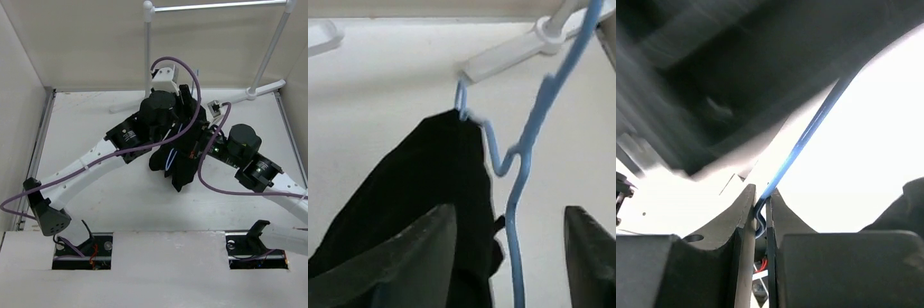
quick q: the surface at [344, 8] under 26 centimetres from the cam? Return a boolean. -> false
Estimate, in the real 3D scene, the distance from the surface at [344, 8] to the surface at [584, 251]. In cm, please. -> 62.6 centimetres
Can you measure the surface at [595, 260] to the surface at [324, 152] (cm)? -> 50.1 centimetres
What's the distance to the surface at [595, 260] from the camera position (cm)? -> 9.3 centimetres
